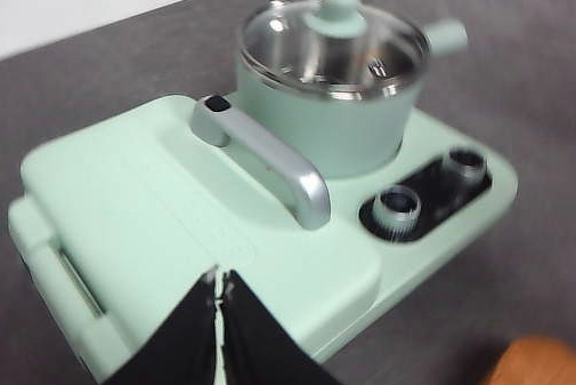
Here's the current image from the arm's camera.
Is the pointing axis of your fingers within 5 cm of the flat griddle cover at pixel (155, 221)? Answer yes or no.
no

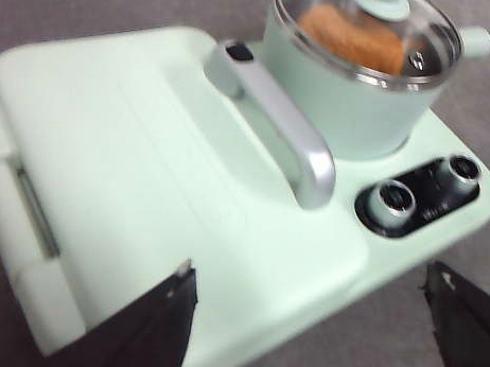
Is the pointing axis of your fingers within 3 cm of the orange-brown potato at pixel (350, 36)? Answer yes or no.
no

